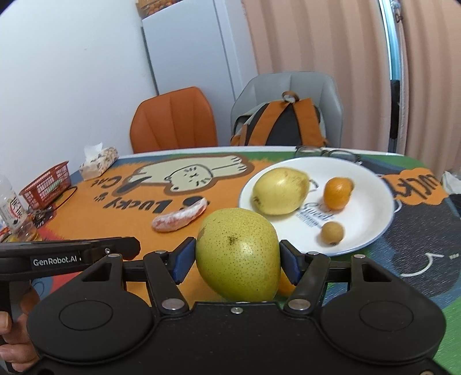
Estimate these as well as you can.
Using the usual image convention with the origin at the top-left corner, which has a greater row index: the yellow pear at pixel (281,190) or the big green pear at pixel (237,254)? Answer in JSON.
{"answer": "the big green pear"}
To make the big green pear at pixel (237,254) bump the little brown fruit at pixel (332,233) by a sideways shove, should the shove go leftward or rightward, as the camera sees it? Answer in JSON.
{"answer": "rightward"}
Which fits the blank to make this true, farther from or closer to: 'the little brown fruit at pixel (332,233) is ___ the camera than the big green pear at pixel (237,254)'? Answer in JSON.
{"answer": "farther from"}
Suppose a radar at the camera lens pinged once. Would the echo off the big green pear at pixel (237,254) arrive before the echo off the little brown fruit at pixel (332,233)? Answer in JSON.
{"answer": "yes"}
